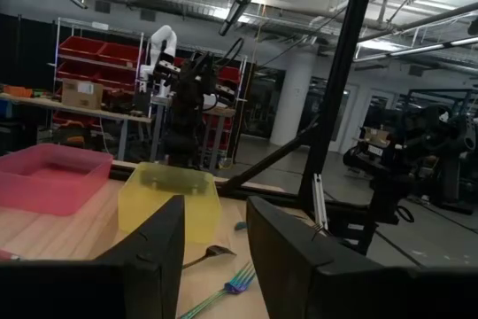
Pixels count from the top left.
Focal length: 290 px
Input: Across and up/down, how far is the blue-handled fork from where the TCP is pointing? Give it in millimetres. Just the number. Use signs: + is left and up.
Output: (-46, -251)
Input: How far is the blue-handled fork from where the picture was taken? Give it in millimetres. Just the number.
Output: 408
